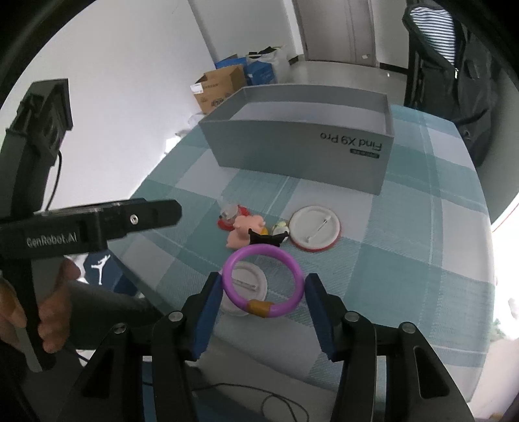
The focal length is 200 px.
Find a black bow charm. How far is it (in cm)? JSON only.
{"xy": [268, 239], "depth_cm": 13.9}
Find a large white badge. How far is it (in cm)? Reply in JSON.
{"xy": [315, 227], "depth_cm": 15.4}
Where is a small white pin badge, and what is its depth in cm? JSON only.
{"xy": [247, 279], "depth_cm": 14.3}
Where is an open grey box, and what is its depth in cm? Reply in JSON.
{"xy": [292, 153], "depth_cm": 16.7}
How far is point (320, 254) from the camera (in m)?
0.144
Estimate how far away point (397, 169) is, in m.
0.169
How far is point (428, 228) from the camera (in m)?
0.128
